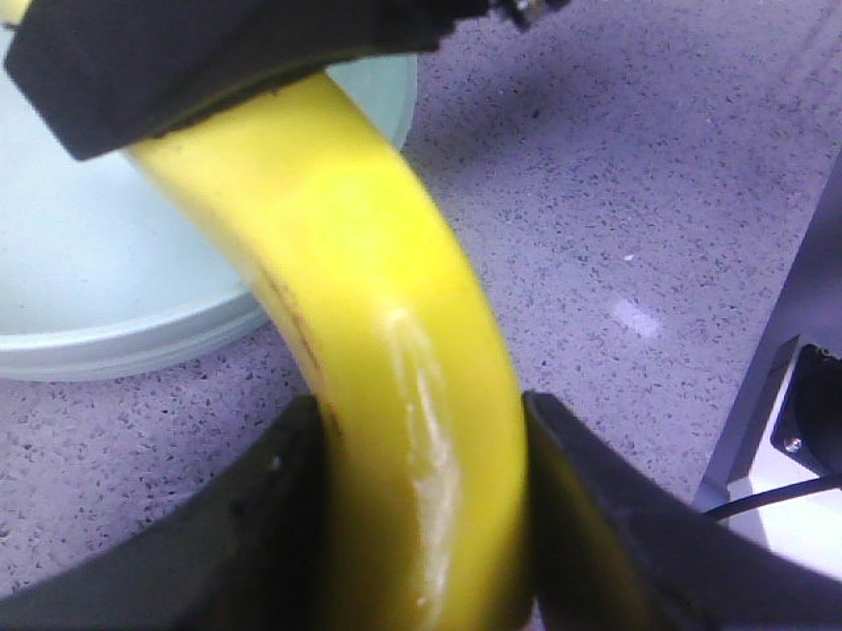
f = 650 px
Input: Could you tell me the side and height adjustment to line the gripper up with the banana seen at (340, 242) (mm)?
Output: left by 12 millimetres, up by 45 millimetres
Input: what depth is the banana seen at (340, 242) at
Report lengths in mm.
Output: 93 millimetres
